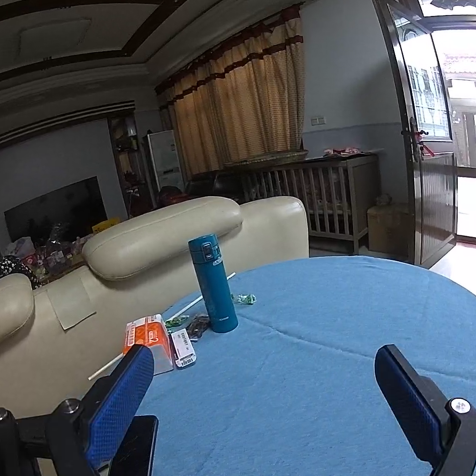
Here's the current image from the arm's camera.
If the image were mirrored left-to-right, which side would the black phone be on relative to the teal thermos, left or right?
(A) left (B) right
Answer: (B)
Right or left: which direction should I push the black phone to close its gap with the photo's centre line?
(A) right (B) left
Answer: (A)
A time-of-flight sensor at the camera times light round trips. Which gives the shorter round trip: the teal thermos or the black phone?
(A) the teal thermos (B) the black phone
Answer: (B)
